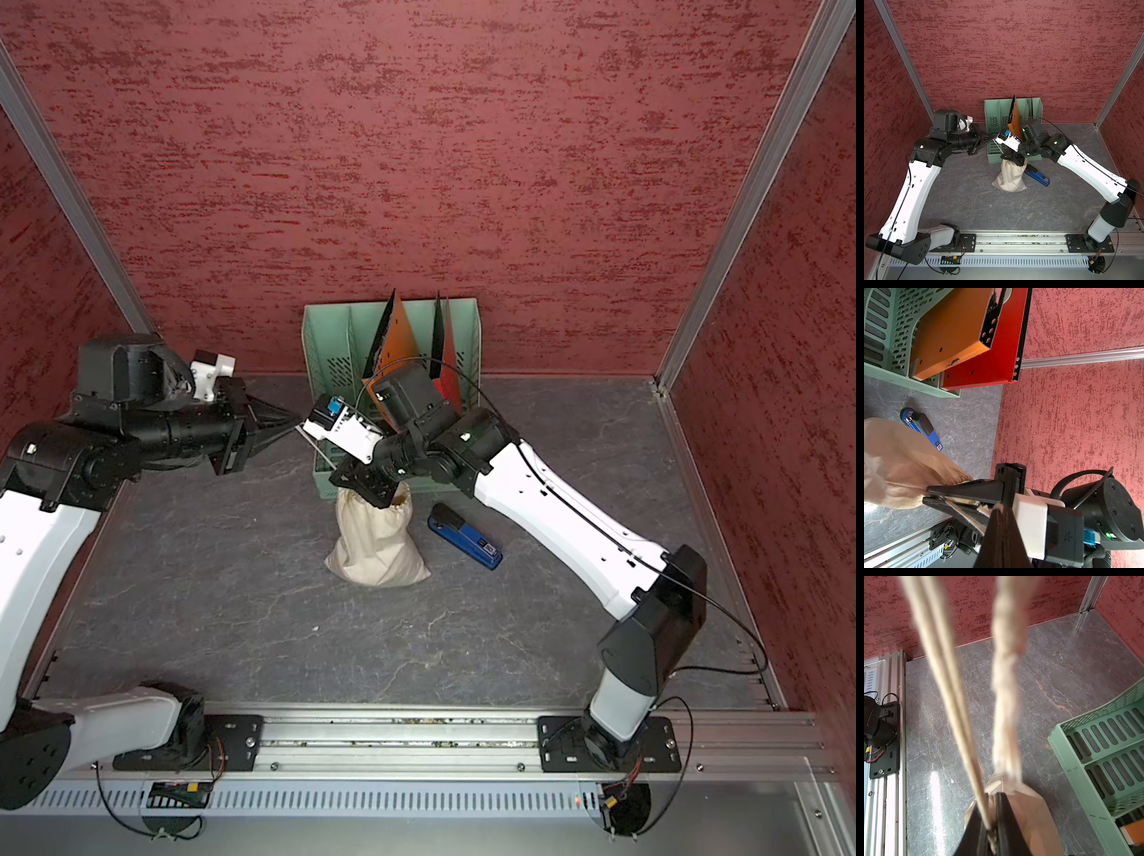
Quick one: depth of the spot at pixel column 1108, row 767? 379 mm.
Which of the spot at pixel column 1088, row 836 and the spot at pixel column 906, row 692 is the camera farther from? The spot at pixel column 906, row 692.
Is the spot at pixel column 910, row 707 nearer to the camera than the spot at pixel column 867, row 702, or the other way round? The spot at pixel column 867, row 702.
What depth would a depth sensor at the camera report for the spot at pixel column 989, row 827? 69 mm.
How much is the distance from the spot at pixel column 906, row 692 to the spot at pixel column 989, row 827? 518 mm.
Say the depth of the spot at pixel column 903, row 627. 480 mm.
